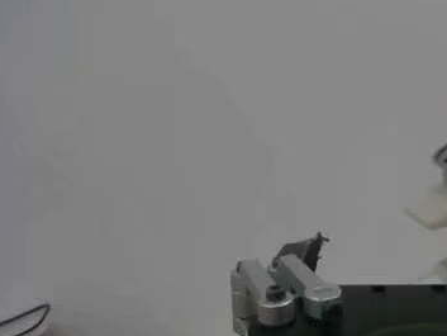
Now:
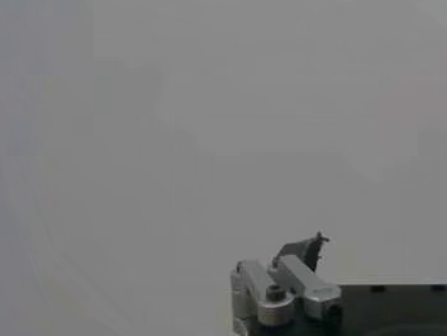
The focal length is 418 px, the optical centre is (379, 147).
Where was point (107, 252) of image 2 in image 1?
[76, 147]
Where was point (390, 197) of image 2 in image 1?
[368, 80]
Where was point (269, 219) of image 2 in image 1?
[243, 107]
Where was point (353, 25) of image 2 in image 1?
out of view
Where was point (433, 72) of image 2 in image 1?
out of view
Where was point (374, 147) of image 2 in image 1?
[349, 28]
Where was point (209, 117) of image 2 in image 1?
out of view
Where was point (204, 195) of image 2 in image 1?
[173, 84]
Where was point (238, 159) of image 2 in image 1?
[206, 44]
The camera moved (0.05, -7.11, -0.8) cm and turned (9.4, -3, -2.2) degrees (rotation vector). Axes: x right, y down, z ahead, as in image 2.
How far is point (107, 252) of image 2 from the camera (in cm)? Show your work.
Same point in image 1: (76, 147)
Lens distortion: small
With the camera's turn undone = (76, 147) rotated by (-9.4, 3, 2.2) degrees = (104, 204)
Parallax in y = 204 - 252 = -48 px
Pixels from centre = 204 - 147 = 57 px
Depth = (focal length * move down - pixels from centre * move ahead) / parallax = (418 * (-7.11) - 57 * (-0.8)) / (-48) = (-2971.98 - (-45.6)) / (-48) = -2926.38 / (-48) = 61.0 cm
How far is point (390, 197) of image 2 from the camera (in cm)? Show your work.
Same point in image 1: (368, 80)
Lens distortion: small
With the camera's turn undone = (368, 80) rotated by (-9.4, 3, 2.2) degrees = (391, 149)
Parallax in y = 149 - 197 = -48 px
Pixels from centre = 149 - 147 = 2 px
Depth = (focal length * move down - pixels from centre * move ahead) / parallax = (418 * (-7.11) - 2 * (-0.8)) / (-48) = (-2971.98 - (-1.6)) / (-48) = -2970.38 / (-48) = 61.9 cm
